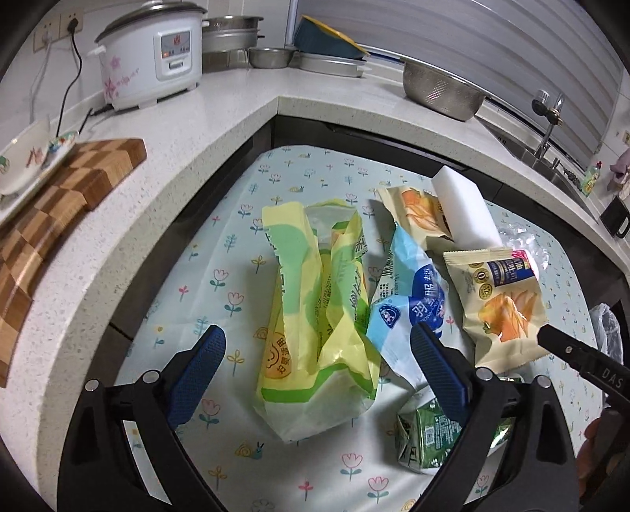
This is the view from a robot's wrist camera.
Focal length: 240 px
Camera-to-pixel column 380, row 379 range, in cm? Reply in plain English.
Answer:
In this image, the depth of pixel column 380, row 379 is roughly 16.9 centimeters.
Camera-to-pixel column 423, row 137 range, in cm? Reply in plain English.
Answer:
In this image, the depth of pixel column 423, row 137 is roughly 37.2 centimeters.
Camera-to-pixel column 159, row 242 range, in cm? Reply in plain English.
Answer:
In this image, the depth of pixel column 159, row 242 is roughly 19.5 centimeters.
Camera-to-pixel column 173, row 160 range, in cm? Reply in plain English.
Answer:
In this image, the depth of pixel column 173, row 160 is roughly 20.2 centimeters.
